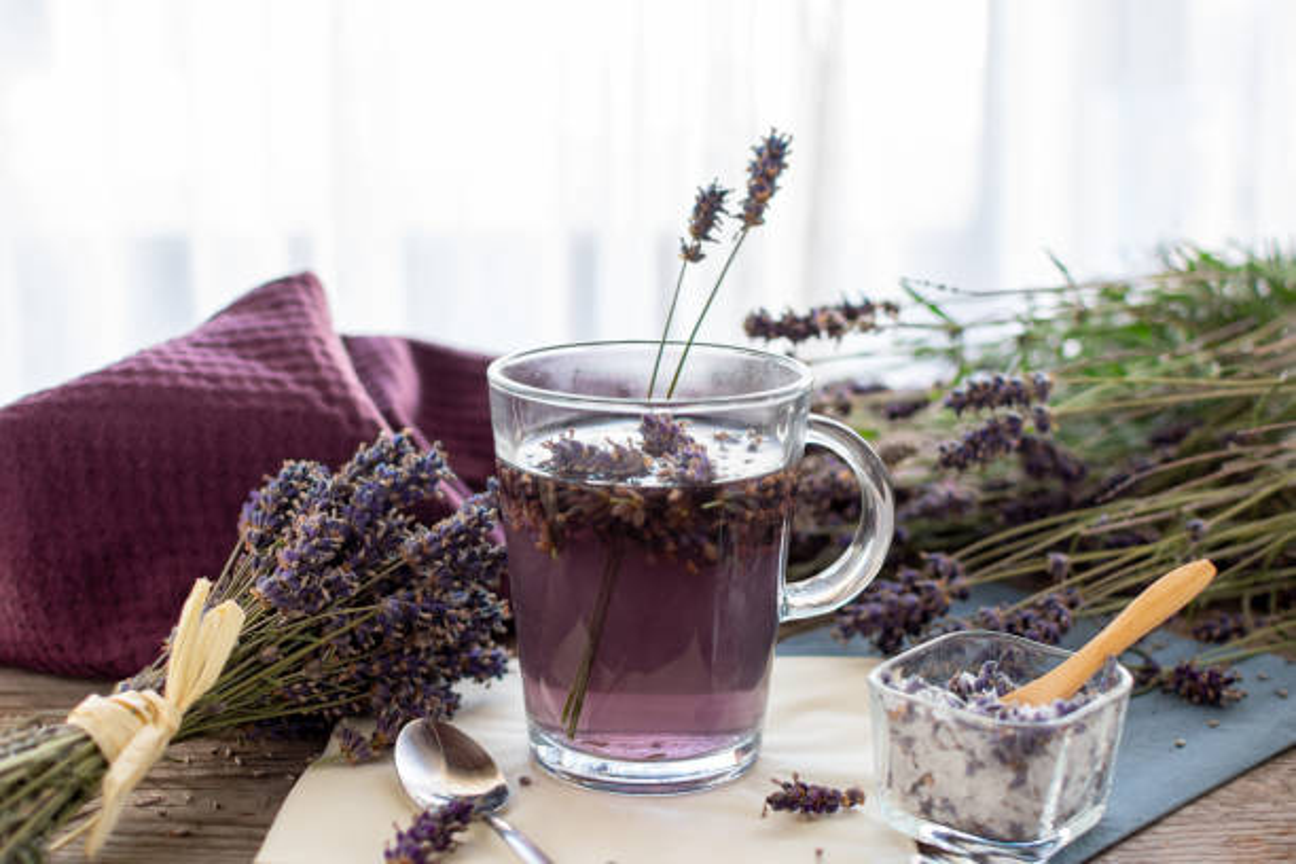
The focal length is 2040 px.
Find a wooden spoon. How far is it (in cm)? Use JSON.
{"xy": [1119, 634], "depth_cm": 50.4}
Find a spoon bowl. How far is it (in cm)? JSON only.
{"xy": [447, 767], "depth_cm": 51.7}
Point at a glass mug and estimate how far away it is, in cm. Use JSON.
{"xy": [661, 553], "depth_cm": 50.1}
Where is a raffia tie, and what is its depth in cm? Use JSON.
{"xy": [151, 710], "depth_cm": 47.4}
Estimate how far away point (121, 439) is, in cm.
59.0
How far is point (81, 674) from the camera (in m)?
0.59
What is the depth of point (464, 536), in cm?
53.8
